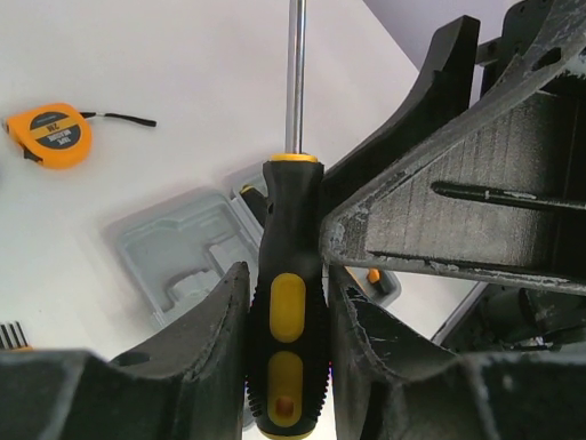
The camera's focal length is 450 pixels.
[request] Could you estimate how far the spot at column 85, row 87 is from the camera (cm)? Format: JSON
[reply] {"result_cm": 45.4}
[request] which of the spot at column 344, row 78 and the spot at column 207, row 54 does the camera see from farther away
Format: JSON
[reply] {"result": "spot at column 344, row 78"}
[request] From where this photo was taken, how far away is the spot at column 40, row 150 (cm)? Format: JSON
[reply] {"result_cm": 38.5}
[request] Please give distance of the spot at column 344, row 78 from the spot at column 85, row 87. [cm] Format: JSON
[reply] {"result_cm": 36.2}
[request] Judge whether the spot at column 40, row 46 lies more than 100 cm away from the camera. Format: JSON
[reply] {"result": false}
[request] Figure out whether the spot at column 443, row 0 or the spot at column 191, row 282 is nearer the camera. Format: JSON
[reply] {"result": "spot at column 191, row 282"}
